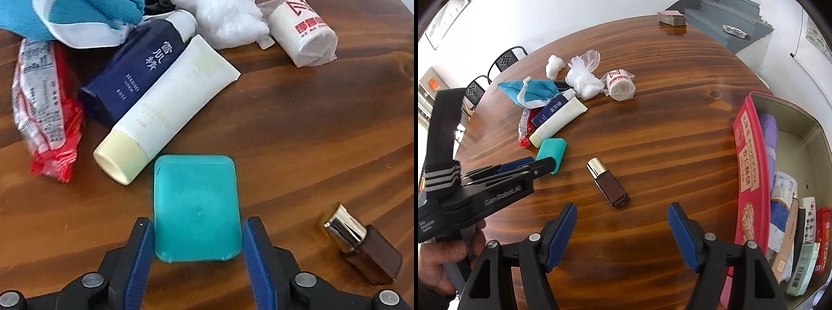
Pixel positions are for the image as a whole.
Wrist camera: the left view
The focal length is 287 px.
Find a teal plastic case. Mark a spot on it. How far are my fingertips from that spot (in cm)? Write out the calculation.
Where the fingertips would meet: at (195, 226), depth ≈ 13.1 cm
Teal plastic case: at (196, 205), depth ≈ 12.6 cm
Ahead = object depth - fingertip depth = 12.6 - 13.1 = -0.5 cm
Right of the fingertips ≈ 0.1 cm
Down from the fingertips ≈ -1.1 cm
Total distance = √(ahead² + right² + down²) = √((-0.5)² + 0.1² + (-1.1)²) = 1.2 cm
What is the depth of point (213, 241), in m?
0.12
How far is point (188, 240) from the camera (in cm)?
12.0
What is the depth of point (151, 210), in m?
0.14
